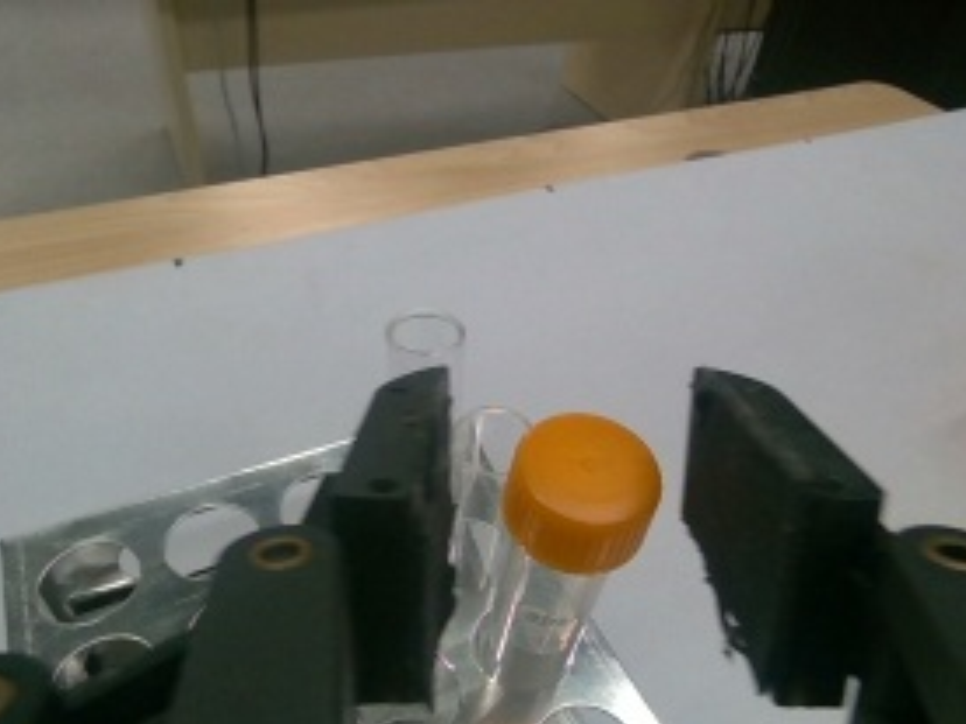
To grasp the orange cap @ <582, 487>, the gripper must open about 2cm.
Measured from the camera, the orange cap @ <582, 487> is 10cm away.
